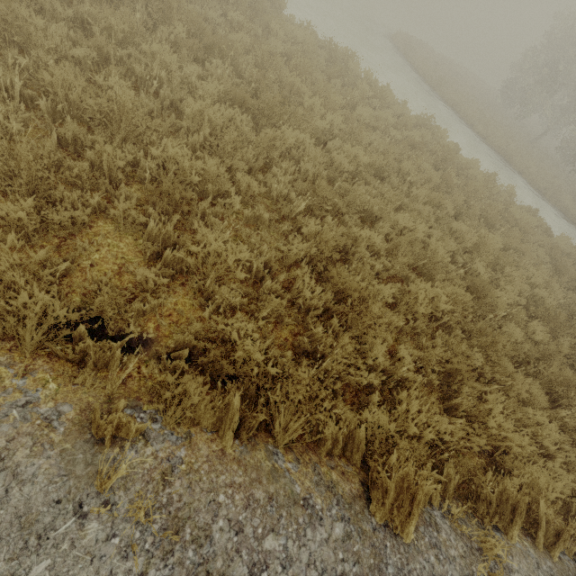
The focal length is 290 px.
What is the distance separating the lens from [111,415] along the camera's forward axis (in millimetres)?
1963

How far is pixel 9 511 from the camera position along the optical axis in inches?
62.9

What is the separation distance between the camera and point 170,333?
10.0 feet

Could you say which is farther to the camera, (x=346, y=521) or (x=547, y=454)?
(x=547, y=454)

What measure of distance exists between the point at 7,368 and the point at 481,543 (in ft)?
14.8

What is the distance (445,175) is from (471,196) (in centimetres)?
169

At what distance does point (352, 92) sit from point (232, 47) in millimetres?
3791

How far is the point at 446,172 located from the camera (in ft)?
29.5

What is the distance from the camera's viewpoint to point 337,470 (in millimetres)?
2830

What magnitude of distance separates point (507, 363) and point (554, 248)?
28.7 feet

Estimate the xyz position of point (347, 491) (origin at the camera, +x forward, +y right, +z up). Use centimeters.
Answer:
(261, 54, -185)

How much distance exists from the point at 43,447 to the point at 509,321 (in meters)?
7.81

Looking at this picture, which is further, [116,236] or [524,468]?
[524,468]

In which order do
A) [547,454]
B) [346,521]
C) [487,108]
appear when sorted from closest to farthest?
[346,521] < [547,454] < [487,108]

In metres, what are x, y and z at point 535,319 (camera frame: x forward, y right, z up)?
(6.87, 5.92, -0.76)

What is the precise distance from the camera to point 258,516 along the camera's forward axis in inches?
84.0

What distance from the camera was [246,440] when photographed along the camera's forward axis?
2.54 meters

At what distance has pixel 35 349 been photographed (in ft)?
7.91

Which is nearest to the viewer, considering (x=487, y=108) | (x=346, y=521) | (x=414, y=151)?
(x=346, y=521)

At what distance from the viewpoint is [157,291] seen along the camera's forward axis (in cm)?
311

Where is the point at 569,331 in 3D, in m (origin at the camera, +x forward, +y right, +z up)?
(6.64, 6.48, -1.01)

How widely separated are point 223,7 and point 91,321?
9.73m

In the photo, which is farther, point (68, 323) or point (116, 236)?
point (116, 236)
